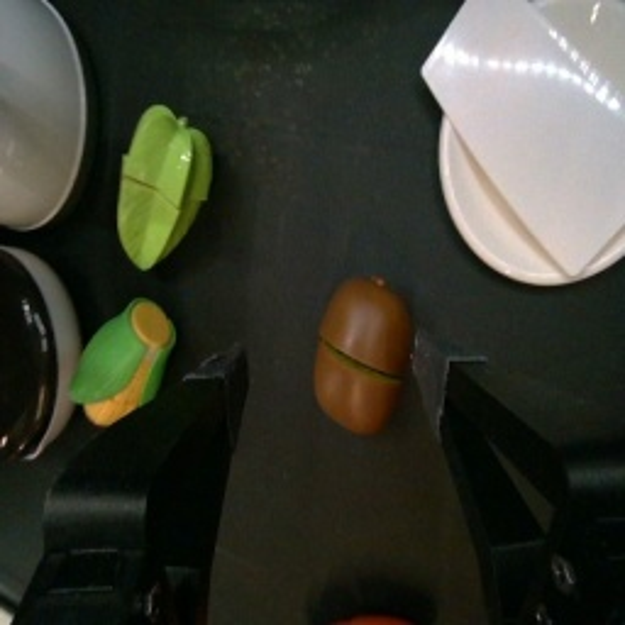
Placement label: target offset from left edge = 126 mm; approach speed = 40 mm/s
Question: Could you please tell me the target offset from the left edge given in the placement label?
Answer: The target offset from the left edge is 126 mm.

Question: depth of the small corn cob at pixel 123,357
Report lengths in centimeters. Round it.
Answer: 24 centimetres

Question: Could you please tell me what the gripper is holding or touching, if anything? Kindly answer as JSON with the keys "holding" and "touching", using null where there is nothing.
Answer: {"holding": null, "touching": null}

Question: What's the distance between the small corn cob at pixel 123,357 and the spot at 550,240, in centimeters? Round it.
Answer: 25 centimetres

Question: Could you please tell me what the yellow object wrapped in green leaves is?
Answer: A toy corn cob

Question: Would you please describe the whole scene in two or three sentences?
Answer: Two black gripper jaws reach over a dark surface, with a brown toy fruit or vegetable between them. To the left are a green star-shaped toy fruit, a toy corn cob and parts of two rounded dishes or containers. At the upper right, a flat white piece rests on a white dish, and a bit of something red shows at the bottom edge.

